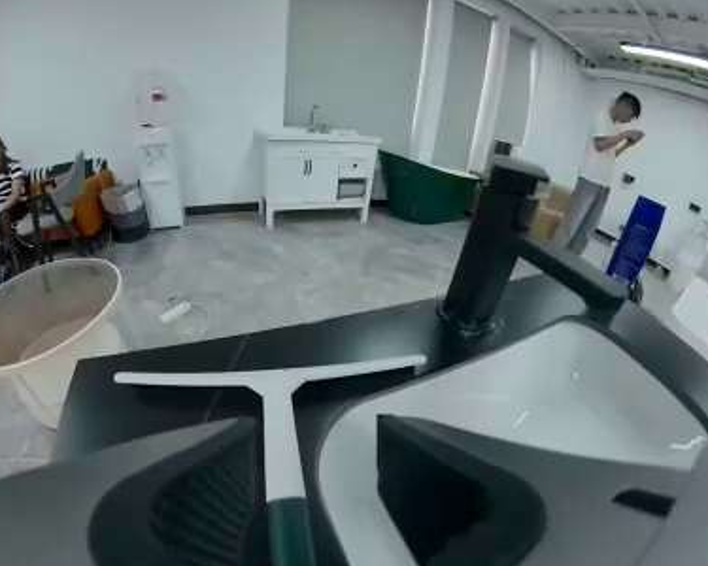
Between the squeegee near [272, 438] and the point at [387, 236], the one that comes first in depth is the squeegee near [272, 438].
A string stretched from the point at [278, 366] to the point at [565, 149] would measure 18.6 feet.
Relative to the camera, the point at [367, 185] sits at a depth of 8.2 feet.
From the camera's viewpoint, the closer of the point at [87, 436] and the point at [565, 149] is the point at [87, 436].
